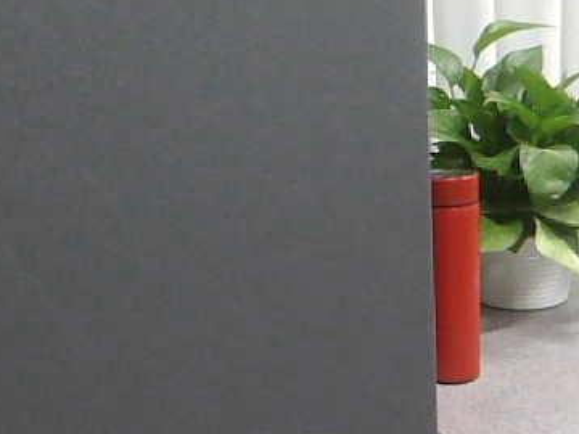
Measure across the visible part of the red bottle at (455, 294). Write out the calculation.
Physical span ≈ 21.9 cm
Opposite edges: (455, 174), (455, 383)
Span in pixels = 383 - 174 = 209 px
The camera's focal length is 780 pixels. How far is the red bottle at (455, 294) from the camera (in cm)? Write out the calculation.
Depth = focal length × physical span / span in pixels = 780 × 21.9 / 209 = 81.7 cm
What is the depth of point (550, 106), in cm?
92.9
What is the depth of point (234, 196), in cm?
43.1
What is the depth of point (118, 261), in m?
0.41
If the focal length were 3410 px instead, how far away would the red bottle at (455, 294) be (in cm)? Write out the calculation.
Depth = focal length × physical span / span in pixels = 3410 × 21.9 / 209 = 357.3 cm
